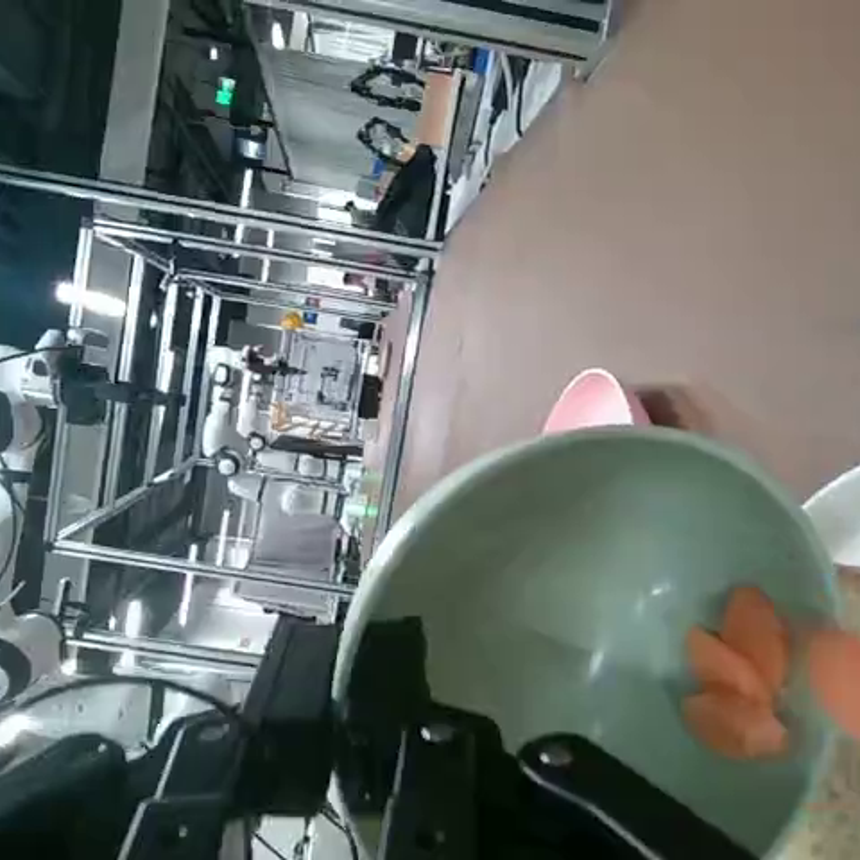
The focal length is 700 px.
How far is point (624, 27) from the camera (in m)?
0.559
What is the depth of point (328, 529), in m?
3.935
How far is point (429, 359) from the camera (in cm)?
162.2
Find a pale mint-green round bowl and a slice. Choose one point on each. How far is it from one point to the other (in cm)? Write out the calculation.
Pale mint-green round bowl: pixel (559, 565), depth ≈ 17.6 cm
Slice: pixel (755, 635), depth ≈ 16.2 cm
Gap in the image plane ≈ 4.5 cm
Depth gap = 17.6 - 16.2 = 1.4 cm
Straight-line distance = √(gap in the image plane² + depth gap²) = √(4.5² + 1.4²) = 4.7 cm
